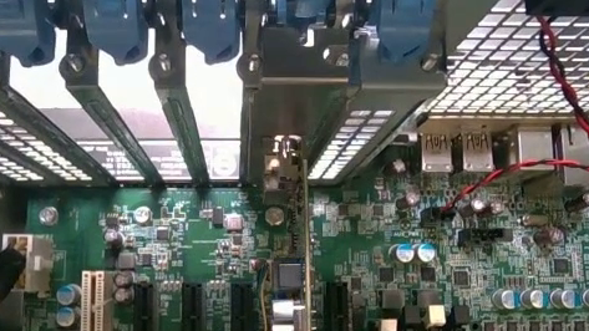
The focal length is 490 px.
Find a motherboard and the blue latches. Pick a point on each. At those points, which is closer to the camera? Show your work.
Motherboard: at (472, 251), depth ≈ 21.9 cm
Blue latches: at (211, 3), depth ≈ 9.8 cm
Compare the depths: 9.8 < 21.9
Answer: blue latches
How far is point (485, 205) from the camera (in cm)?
21.3
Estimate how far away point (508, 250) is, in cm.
21.9
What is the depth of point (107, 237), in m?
0.216
